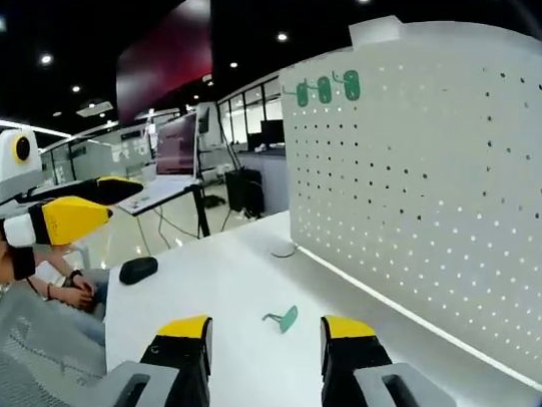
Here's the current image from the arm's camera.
Quick one: depth of point (273, 154)? Use a full sentence.
Answer:
Measured from the camera, point (273, 154) is 238.8cm away.
ok so point (185, 225) and the board seen at (443, 182), which one is further away from the camera in this shot
Use a full sentence.
Answer:
Of the two, point (185, 225) and the board seen at (443, 182), the farther is point (185, 225).
Which is at less depth: the dark computer mouse seen at (138, 269) or the green hook seen at (286, 319)? Use a full sentence.
Answer:
Of the dark computer mouse seen at (138, 269) and the green hook seen at (286, 319), nearest the camera position is the green hook.
Point (182, 220) is how far from the camera? Use a full sentence.
Answer:
Point (182, 220) is at a depth of 292.5cm.
From where the camera sits, does point (155, 84) lie nearer than point (133, 191)? Reply YES or NO.
Answer:
NO
Given point (432, 193) and point (173, 131), return the one closer to the camera. Use a full sentence.
Answer:
Measured from the camera, the closer of point (432, 193) and point (173, 131) is point (432, 193).
